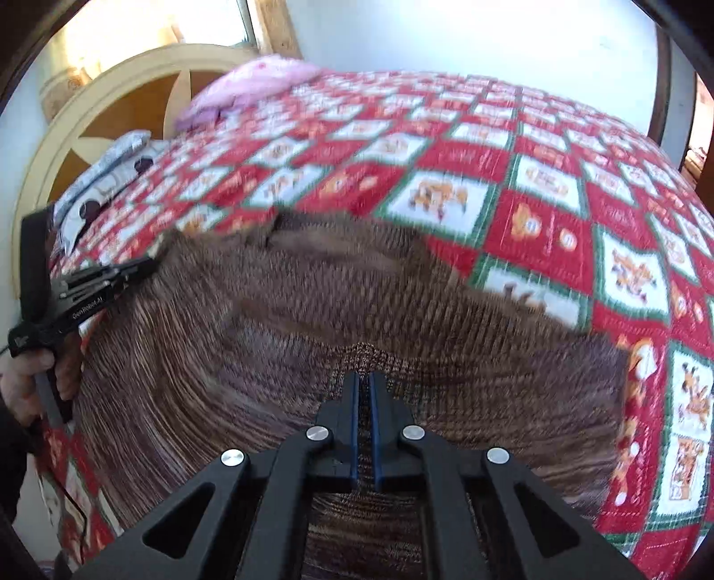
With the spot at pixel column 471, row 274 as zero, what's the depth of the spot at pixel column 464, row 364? -4.7 centimeters
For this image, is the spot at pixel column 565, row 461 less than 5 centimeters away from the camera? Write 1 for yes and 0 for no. 0
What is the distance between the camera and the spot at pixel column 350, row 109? 45.6 centimeters
